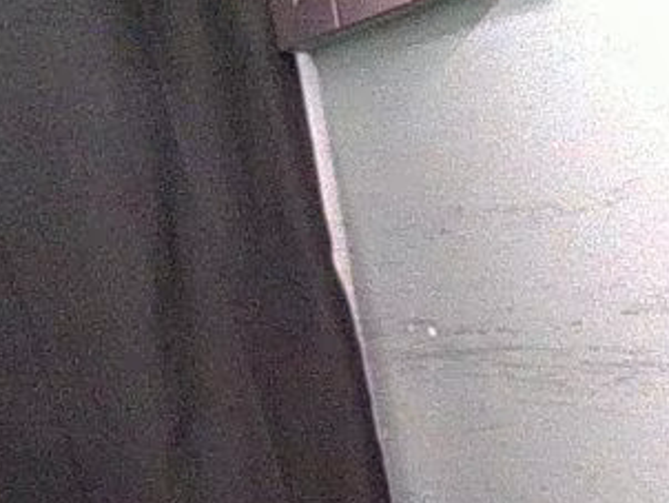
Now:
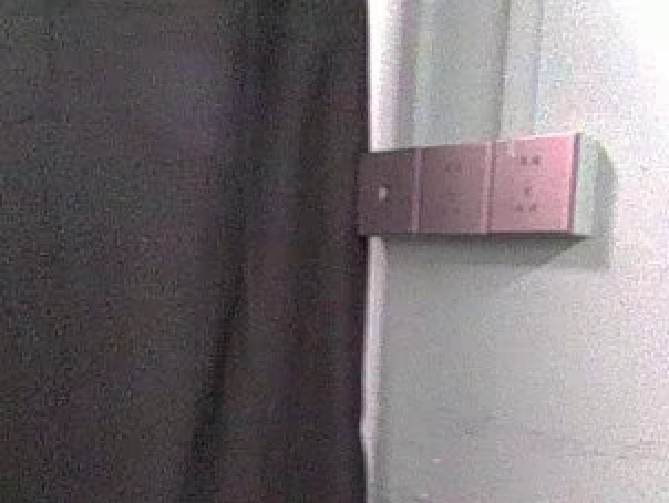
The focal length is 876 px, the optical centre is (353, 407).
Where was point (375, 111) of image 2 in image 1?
out of view
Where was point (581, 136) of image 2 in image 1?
out of view
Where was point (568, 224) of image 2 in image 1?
out of view
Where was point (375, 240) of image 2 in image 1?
[301, 56]
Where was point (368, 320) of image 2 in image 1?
[314, 144]
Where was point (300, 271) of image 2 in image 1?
[228, 105]
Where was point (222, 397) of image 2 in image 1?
[179, 260]
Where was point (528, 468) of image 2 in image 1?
[512, 250]
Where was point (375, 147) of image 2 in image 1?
out of view
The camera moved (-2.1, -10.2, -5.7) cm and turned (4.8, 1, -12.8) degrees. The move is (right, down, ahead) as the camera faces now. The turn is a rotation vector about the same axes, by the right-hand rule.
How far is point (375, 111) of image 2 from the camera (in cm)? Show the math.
Same point in image 1: out of view, so can't triangulate
Estimated depth ≈ 93.5 cm
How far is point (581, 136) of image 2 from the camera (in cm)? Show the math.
Same point in image 1: out of view, so can't triangulate
Estimated depth ≈ 75.3 cm
